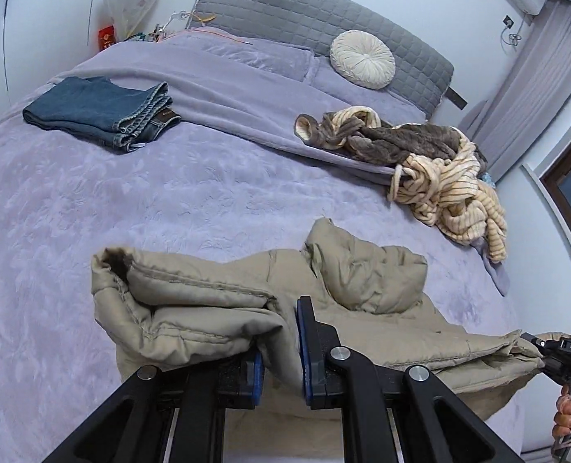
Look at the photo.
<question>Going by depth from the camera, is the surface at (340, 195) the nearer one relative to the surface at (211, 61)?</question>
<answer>yep</answer>
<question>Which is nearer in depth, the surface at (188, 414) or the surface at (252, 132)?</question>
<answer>The nearer one is the surface at (188, 414).</answer>
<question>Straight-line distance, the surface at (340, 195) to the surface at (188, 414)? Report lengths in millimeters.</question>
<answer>Straight line: 541 millimetres.</answer>
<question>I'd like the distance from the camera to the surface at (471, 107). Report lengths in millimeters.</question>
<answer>That's 1377 millimetres.</answer>
